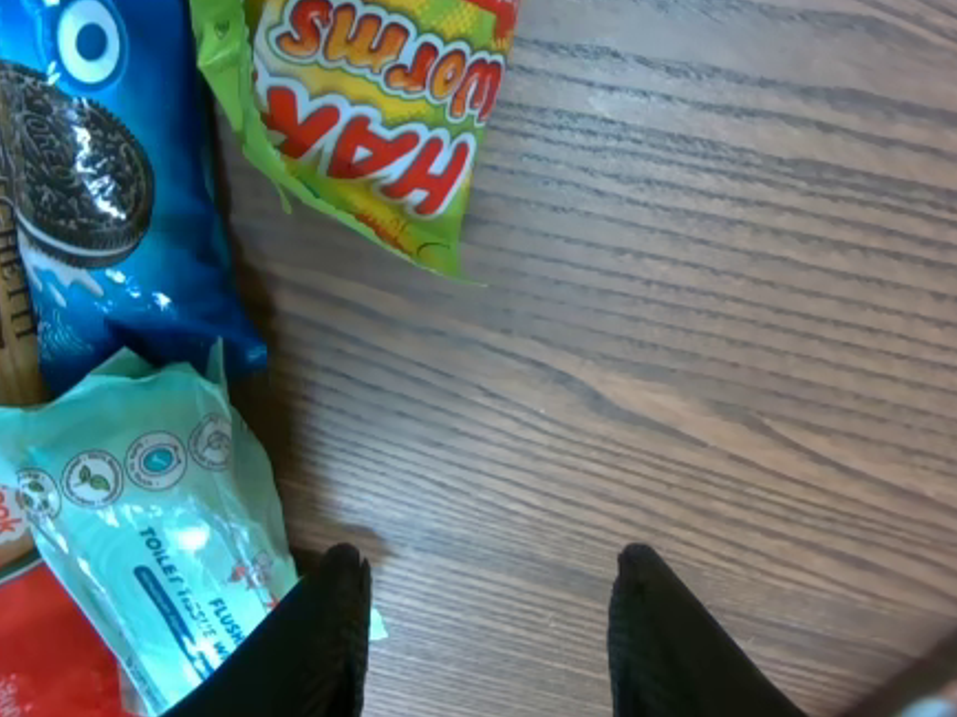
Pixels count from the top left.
What's the remaining forward stroke to the teal wipes pack at column 137, row 508? A rough figure will do.
Roughly 0.07 m

Shift needed to aim at the Oreo pack at column 84, row 153, excluding any forward motion? A rough figure will do.
0.09 m to the left / 0.04 m up

which way to nudge the arm for the teal wipes pack at column 137, row 508, left or right
Left

Question for the scene: gripper goes 0.045 m ahead in its facing direction — is the Oreo pack at column 84, row 153 still beyond it?
Yep

